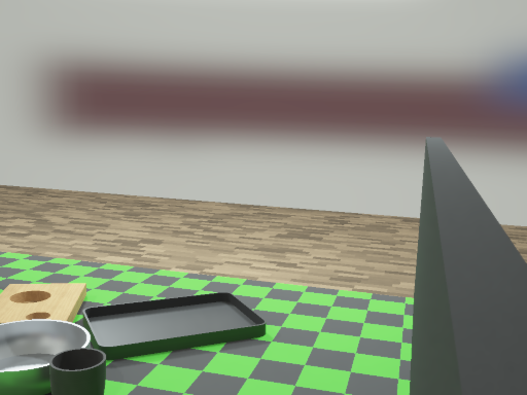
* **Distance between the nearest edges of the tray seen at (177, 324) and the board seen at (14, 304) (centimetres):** 1.2 cm
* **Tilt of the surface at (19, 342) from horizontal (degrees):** 64 degrees
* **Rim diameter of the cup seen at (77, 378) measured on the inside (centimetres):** 4.2 cm
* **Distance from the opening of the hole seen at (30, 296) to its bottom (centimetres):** 1.4 cm
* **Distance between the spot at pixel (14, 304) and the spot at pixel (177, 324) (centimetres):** 19.9 cm
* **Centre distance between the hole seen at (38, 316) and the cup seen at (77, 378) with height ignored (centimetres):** 19.7 cm
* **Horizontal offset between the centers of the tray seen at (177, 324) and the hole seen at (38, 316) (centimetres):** 15.4 cm
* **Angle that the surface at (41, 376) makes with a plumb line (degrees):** 9 degrees
